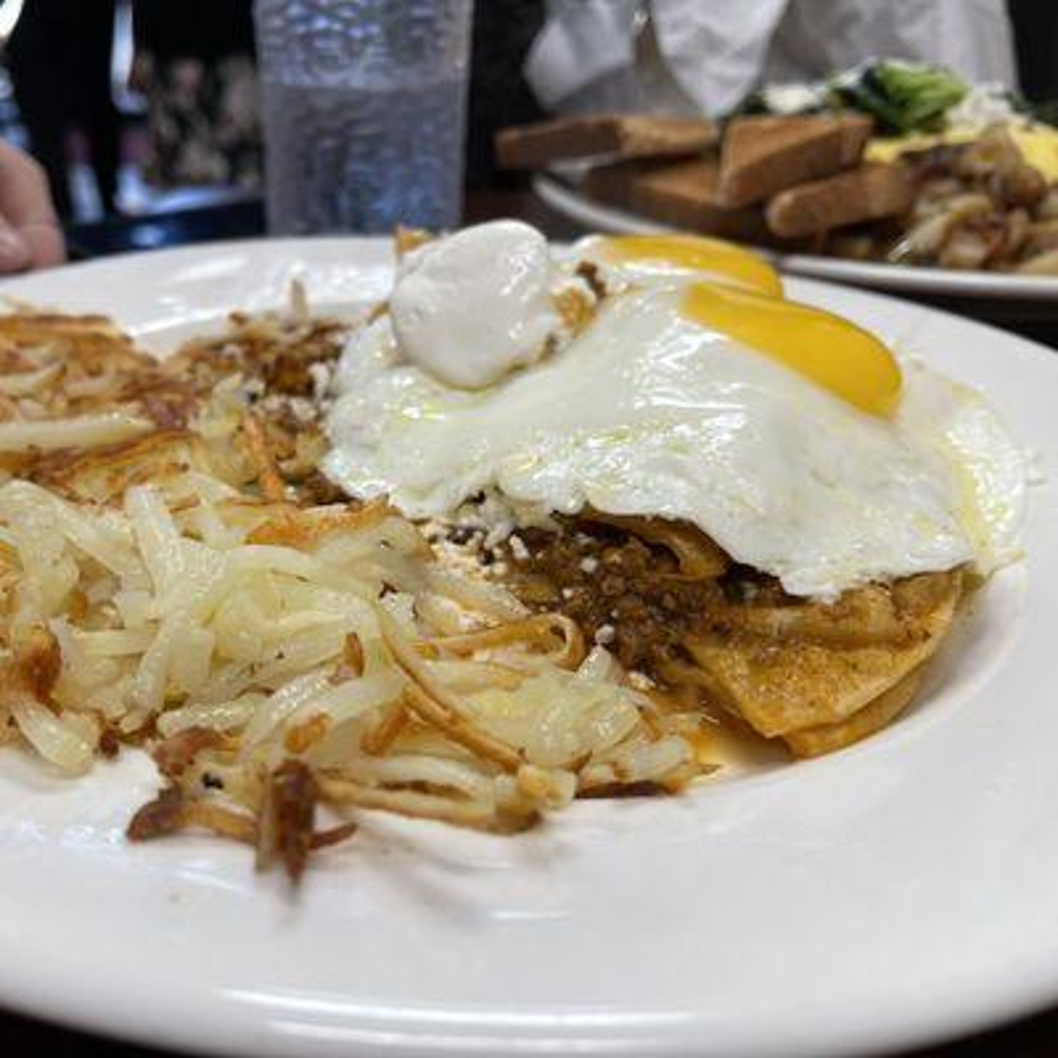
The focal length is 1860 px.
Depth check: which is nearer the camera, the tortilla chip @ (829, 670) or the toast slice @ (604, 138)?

The tortilla chip is the nearer one.

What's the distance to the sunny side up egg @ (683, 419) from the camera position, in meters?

0.306 m from the camera.

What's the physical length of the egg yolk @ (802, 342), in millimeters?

My estimate is 40 mm.

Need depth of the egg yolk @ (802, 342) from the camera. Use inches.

Looks like 12.6 in.

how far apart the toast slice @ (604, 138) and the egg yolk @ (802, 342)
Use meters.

Best guess: 0.257 m.

